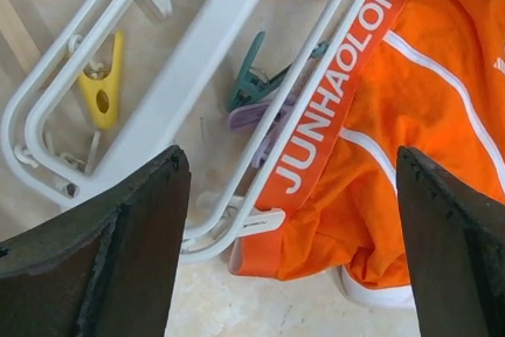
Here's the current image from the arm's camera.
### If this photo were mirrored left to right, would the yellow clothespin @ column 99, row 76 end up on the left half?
no

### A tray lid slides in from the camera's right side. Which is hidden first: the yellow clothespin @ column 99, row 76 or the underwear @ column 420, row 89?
the underwear

